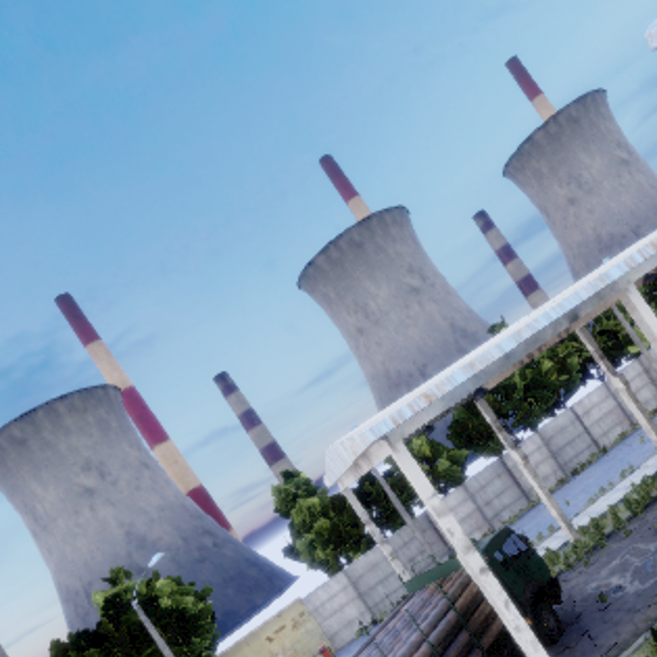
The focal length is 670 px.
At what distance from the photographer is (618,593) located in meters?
18.9

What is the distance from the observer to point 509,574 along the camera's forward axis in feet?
61.4

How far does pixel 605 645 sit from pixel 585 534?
11.3 m

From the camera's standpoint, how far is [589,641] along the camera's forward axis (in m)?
16.9

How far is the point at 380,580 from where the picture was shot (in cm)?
3807

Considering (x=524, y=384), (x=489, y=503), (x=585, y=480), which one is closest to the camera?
(x=585, y=480)

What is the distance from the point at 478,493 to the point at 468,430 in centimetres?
422

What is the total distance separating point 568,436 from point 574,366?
7.76 meters

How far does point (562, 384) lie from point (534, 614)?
1153 inches

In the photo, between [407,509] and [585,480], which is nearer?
[585,480]

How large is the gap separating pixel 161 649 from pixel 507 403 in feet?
90.4

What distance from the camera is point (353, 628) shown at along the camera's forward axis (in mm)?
37225

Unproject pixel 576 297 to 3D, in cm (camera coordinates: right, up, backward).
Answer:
(574, 63, -1497)

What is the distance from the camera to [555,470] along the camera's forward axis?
4075 cm

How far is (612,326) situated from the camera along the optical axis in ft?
155

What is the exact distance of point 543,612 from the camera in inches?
738

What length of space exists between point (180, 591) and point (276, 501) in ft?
32.9

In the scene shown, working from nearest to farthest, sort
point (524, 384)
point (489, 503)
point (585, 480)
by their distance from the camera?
point (585, 480) → point (489, 503) → point (524, 384)

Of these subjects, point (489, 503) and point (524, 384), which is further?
point (524, 384)

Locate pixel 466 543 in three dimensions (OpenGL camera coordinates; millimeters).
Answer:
(3026, -4733, -13745)

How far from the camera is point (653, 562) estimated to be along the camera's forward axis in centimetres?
1943

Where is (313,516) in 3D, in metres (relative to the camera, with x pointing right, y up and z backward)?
(-0.89, -13.81, -47.08)
